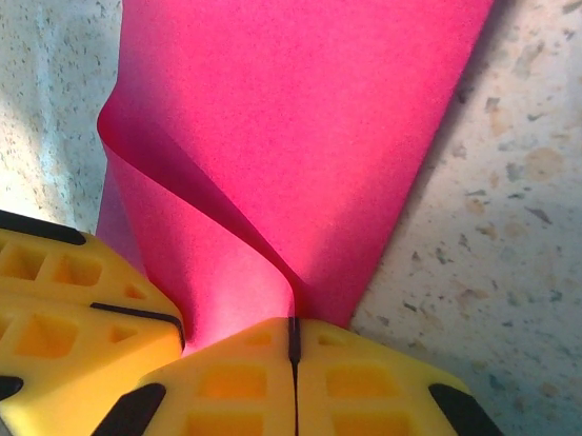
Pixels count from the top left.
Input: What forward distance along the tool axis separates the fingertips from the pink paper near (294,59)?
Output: About 12mm.
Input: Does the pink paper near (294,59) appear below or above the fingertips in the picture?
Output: In the picture, the pink paper near (294,59) is above the fingertips.
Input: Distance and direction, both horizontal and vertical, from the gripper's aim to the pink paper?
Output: 1mm to the left and 59mm up in the gripper's frame.
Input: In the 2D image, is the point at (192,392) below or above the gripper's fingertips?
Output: The point at (192,392) appears below the gripper's fingertips in the 2D image.
